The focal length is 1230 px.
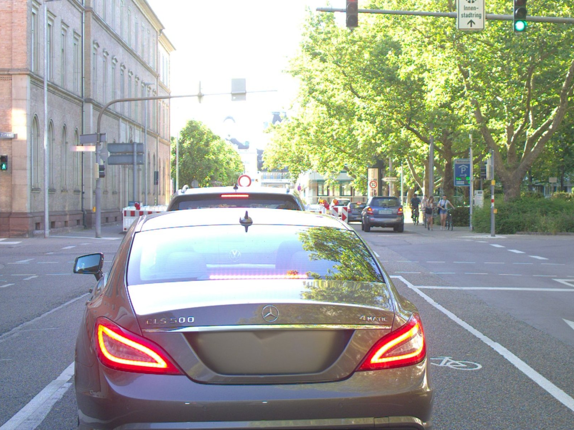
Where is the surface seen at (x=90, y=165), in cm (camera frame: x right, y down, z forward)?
(-895, -223, 5611)

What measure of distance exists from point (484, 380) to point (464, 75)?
1657 inches

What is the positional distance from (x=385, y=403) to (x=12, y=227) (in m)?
40.0

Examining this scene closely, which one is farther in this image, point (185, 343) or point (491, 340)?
point (491, 340)

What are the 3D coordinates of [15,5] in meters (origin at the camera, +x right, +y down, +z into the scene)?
(-9.76, -7.49, 44.29)

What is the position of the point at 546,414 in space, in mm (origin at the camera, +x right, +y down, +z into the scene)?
(1836, 1408, 8706)

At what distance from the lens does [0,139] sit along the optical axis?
4480cm

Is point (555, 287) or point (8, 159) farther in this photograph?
point (8, 159)

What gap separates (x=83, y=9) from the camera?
54.0 m

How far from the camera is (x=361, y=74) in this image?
70.4 meters

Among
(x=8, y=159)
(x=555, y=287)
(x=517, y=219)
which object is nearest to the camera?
(x=555, y=287)

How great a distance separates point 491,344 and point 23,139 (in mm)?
33953

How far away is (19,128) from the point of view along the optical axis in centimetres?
4439

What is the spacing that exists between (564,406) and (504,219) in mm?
41436

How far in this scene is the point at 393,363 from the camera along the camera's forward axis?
19.1ft

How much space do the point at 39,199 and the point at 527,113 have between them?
20779 mm

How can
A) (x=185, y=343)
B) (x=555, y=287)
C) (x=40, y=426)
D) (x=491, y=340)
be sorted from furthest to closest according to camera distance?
(x=555, y=287) > (x=491, y=340) > (x=40, y=426) > (x=185, y=343)

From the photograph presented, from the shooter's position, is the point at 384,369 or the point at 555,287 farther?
the point at 555,287

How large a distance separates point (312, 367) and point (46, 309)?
38.5ft

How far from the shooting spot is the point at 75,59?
5283cm

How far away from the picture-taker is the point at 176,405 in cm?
565

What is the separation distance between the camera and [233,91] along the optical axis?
47862 millimetres

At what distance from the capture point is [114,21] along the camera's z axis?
6035 cm
